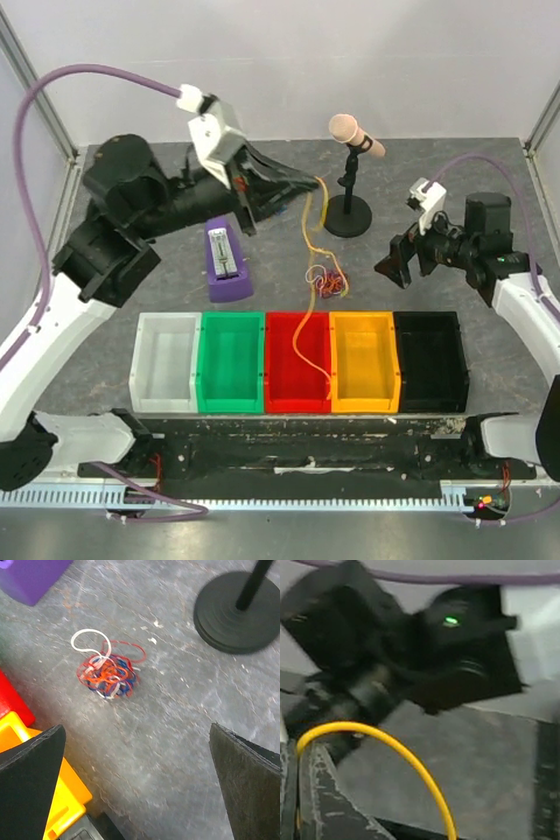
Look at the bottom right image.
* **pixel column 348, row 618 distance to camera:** 41.6 centimetres
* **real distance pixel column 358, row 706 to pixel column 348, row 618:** 6.4 centimetres
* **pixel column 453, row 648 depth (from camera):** 41.8 centimetres
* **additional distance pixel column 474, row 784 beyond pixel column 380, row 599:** 35.6 centimetres
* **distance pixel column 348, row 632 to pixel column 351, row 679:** 3.4 centimetres
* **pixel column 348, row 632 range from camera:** 42.2 centimetres
